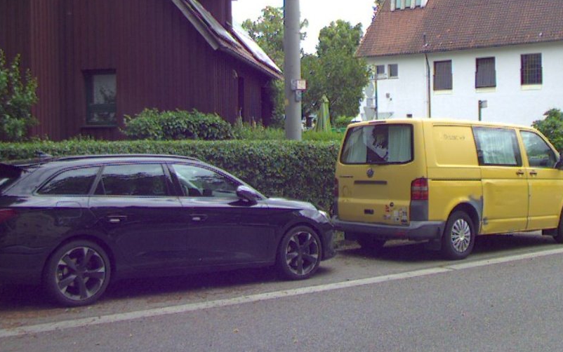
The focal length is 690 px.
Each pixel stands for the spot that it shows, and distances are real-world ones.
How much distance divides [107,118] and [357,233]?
8.62 m

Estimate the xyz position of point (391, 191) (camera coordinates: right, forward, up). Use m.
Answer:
(1.52, 9.71, -0.20)

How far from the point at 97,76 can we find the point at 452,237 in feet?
44.6

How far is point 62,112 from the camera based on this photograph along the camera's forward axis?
670 inches

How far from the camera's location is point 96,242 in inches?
264

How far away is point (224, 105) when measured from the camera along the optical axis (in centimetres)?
1779

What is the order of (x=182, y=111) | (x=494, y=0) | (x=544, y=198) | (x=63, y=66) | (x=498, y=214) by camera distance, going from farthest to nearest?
(x=494, y=0), (x=63, y=66), (x=182, y=111), (x=544, y=198), (x=498, y=214)

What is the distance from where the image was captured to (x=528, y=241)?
11275mm

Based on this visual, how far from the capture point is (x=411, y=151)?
950 centimetres

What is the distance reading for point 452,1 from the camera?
5657 cm

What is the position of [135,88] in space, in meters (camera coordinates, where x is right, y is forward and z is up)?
(-3.57, 16.67, 2.07)

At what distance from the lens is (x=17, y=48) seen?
51.2 feet

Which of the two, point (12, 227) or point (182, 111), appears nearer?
point (12, 227)

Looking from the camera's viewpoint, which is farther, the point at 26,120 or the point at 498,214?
the point at 26,120

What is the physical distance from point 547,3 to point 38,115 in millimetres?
45210

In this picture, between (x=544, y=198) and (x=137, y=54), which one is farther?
(x=137, y=54)

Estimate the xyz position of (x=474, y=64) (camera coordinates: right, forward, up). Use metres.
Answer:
(14.59, 52.69, 8.16)

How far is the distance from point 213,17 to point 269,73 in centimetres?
382

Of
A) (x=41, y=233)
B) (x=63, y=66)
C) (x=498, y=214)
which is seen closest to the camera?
(x=41, y=233)

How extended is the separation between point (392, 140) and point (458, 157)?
100 cm

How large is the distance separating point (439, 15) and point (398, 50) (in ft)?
14.8

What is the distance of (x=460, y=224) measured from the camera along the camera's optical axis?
10009 mm

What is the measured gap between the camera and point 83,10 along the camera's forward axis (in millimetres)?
16758
